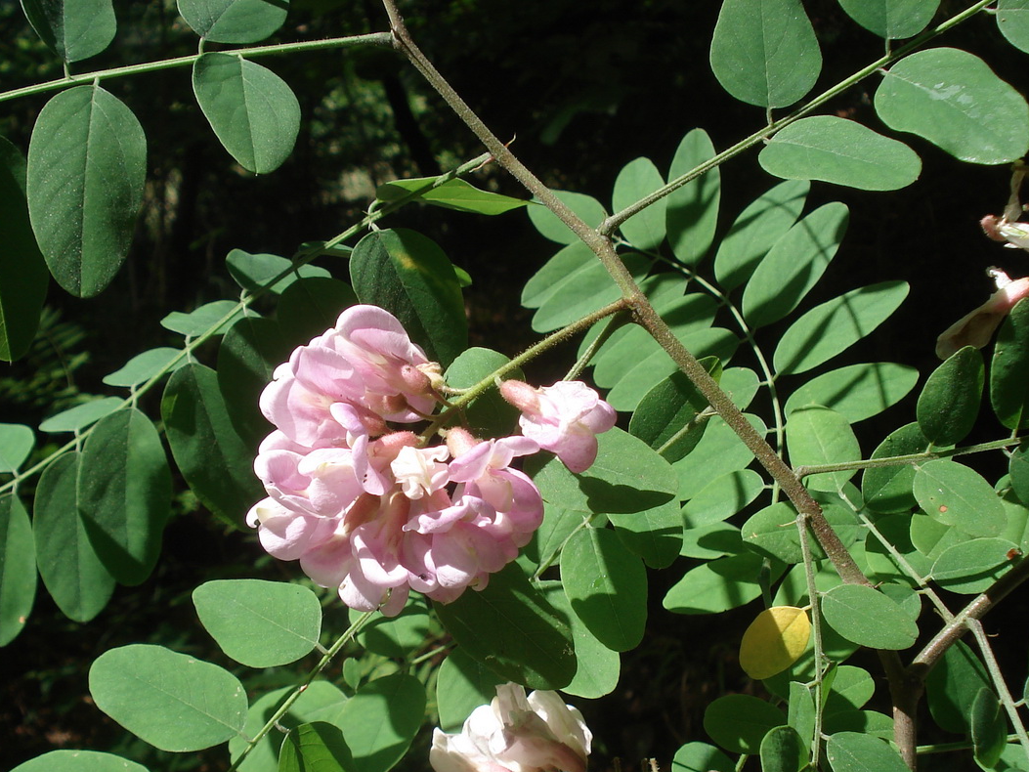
Can you tell how far the pink flower cluster near <395, 475> is from the camera? Approx. 191 mm.
What's the extra depth of point <273, 607> beyond point <358, 526>? Approx. 53 mm.
How much distance separates the camera from point <357, 471>? Approx. 185 mm.
Depth to point <125, 678>, please. Approx. 240 mm.
